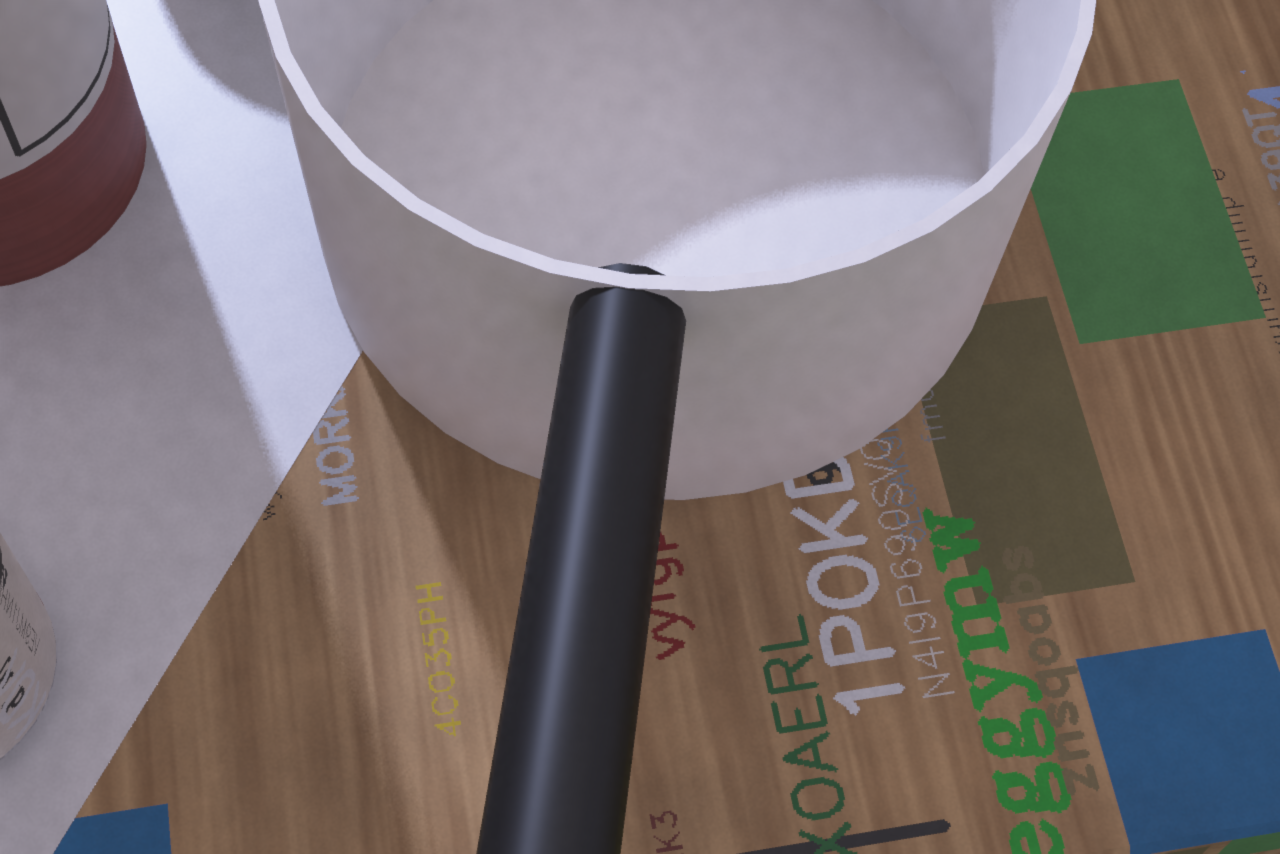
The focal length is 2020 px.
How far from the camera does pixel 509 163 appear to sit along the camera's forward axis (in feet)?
1.60

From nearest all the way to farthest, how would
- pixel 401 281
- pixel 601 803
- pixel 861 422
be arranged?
pixel 601 803 → pixel 401 281 → pixel 861 422

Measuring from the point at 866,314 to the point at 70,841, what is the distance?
19.5cm

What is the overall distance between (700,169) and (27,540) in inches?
7.06

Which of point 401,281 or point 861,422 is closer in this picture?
point 401,281

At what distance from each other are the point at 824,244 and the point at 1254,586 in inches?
4.96

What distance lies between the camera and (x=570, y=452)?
34.7cm

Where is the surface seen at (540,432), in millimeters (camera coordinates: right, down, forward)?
(-21, 1, 433)

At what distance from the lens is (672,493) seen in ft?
1.48

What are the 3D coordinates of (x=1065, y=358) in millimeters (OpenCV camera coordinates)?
(100, -16, 474)

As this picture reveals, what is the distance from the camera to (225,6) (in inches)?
20.21

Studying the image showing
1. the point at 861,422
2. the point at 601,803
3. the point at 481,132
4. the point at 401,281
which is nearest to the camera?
the point at 601,803

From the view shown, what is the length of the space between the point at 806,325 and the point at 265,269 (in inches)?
5.97

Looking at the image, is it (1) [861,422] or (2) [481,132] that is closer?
(1) [861,422]

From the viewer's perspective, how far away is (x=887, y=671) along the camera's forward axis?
1.434ft

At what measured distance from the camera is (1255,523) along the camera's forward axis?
0.46 meters

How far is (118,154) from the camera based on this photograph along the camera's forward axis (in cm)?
47.1

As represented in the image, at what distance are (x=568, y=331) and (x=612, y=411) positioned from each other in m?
0.03

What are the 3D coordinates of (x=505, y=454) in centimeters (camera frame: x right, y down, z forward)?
(-3.0, 0.6, 45.1)

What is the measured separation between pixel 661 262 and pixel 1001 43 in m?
0.09

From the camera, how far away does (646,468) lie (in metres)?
0.35

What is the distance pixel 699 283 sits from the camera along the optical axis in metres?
0.37
